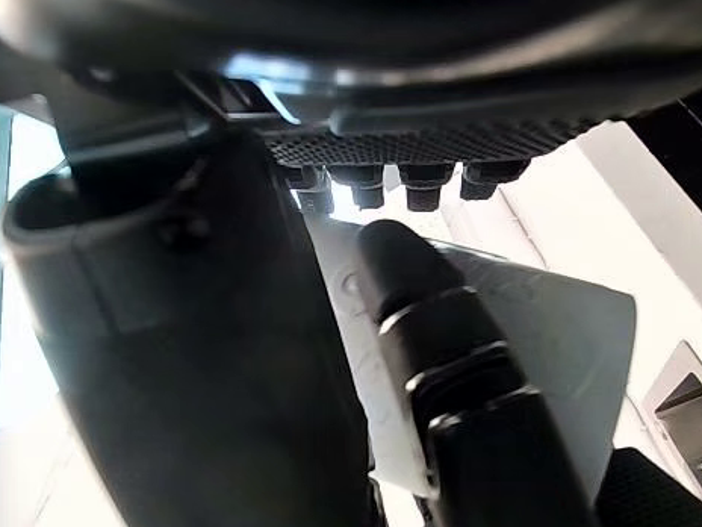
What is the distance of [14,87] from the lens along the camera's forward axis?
0.172 ft

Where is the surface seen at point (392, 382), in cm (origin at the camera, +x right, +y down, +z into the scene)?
(0.8, 2.3, 8.7)

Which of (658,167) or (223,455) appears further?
(658,167)

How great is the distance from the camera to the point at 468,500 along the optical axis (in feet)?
0.221

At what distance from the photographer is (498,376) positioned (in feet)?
0.249

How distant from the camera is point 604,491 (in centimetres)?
8.1

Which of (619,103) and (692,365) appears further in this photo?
(692,365)

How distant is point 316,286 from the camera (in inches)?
2.51

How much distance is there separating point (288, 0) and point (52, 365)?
0.046m

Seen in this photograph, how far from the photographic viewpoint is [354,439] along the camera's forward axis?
0.066 meters

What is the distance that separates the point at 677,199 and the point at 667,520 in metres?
0.332

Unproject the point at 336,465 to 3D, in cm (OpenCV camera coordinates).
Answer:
(-0.2, 2.8, 6.3)

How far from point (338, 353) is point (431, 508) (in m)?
0.033

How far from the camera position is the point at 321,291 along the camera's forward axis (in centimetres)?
6.5

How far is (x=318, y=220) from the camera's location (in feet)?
0.396

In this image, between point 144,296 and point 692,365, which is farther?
point 692,365

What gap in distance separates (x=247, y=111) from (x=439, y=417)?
0.183ft

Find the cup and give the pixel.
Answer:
[552, 333]
